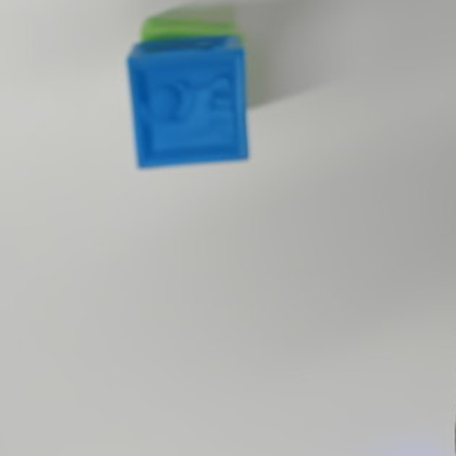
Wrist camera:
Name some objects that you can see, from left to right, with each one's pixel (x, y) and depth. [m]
- green toy block: [161, 26], 0.406 m
- blue toy block: [188, 96], 0.340 m

